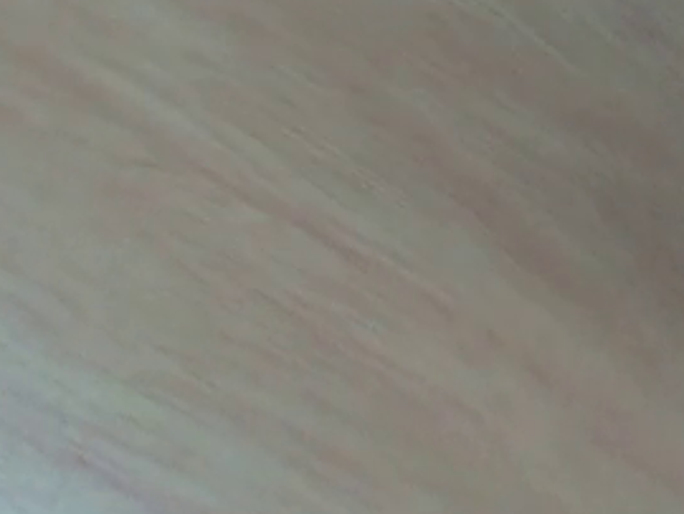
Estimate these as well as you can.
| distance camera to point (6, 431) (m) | 0.191 |
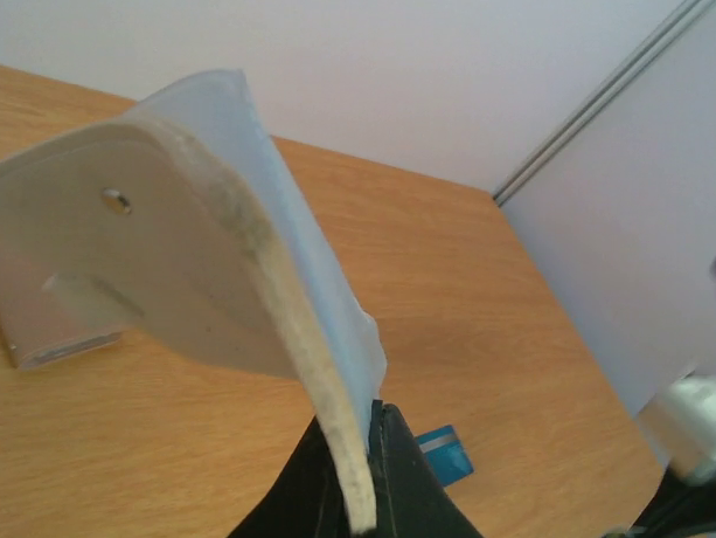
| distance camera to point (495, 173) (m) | 0.930 |
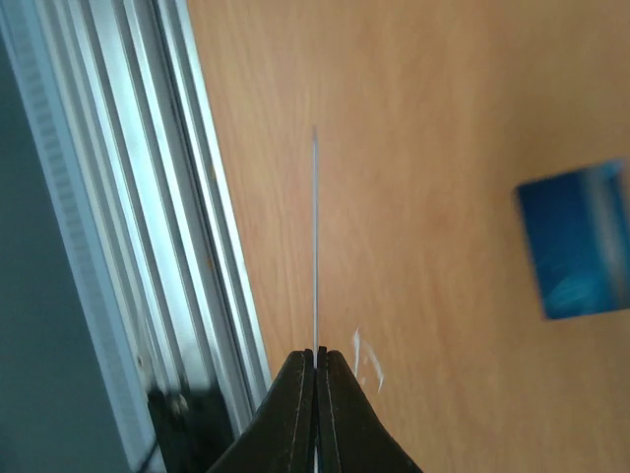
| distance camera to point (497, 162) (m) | 0.227 |
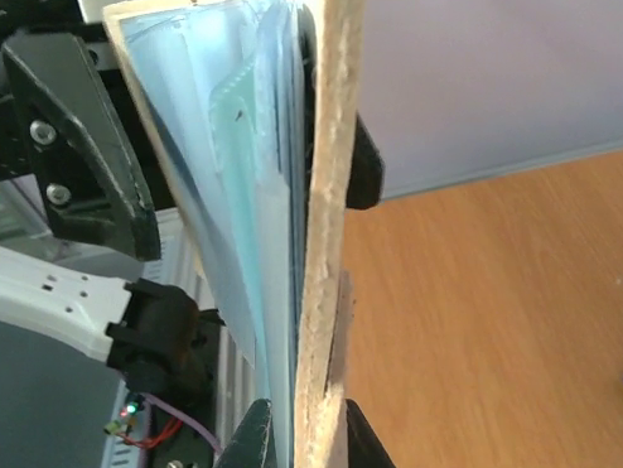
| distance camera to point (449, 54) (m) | 0.621 |
